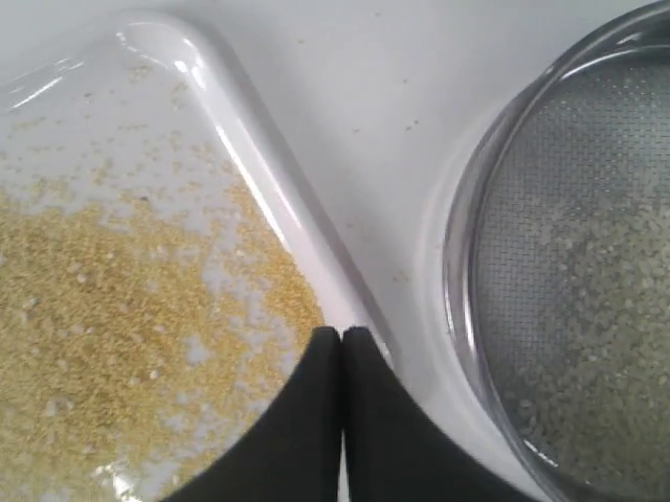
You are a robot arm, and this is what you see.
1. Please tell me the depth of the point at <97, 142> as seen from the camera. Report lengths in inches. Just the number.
8.1
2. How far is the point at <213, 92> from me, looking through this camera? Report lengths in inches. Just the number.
8.2
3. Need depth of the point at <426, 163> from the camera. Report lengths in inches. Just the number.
8.5
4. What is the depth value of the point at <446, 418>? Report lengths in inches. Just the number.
8.6
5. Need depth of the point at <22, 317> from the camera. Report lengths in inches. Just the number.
8.0
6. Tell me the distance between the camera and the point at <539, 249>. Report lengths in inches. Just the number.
8.6
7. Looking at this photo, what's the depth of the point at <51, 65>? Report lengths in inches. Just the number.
8.1
